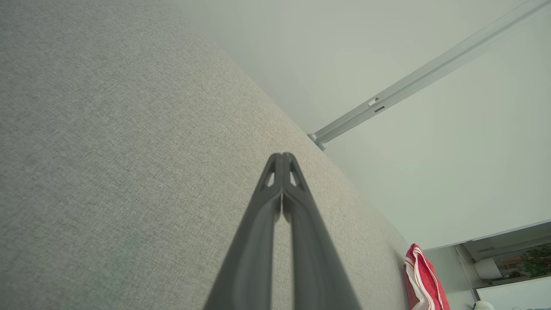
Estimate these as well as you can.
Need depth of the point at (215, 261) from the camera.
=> It's 19.1 centimetres away.
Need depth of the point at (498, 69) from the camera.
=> It's 57.4 centimetres away.
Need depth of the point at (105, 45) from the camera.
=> It's 21.1 centimetres away.
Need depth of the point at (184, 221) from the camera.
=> It's 18.7 centimetres away.
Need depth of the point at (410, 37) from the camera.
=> It's 55.4 centimetres away.
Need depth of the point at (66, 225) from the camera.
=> It's 13.3 centimetres away.
